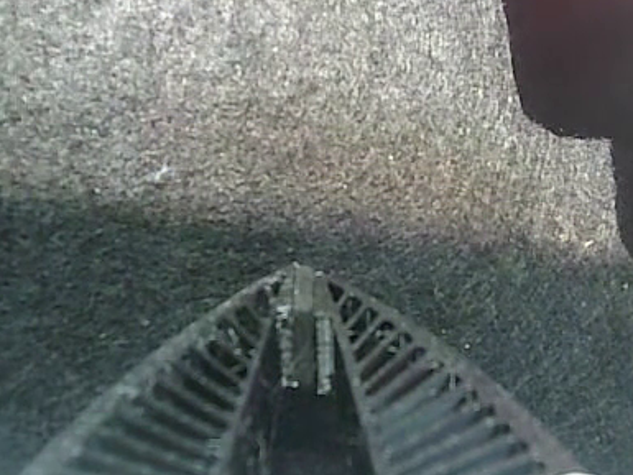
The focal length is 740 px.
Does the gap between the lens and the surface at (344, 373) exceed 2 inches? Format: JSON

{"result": true}

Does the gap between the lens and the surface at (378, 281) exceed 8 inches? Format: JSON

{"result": false}

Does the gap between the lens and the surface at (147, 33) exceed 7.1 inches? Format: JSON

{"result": false}

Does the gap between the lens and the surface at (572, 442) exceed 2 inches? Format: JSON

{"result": true}

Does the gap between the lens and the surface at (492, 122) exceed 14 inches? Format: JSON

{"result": false}

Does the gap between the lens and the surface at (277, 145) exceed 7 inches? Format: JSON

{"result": false}

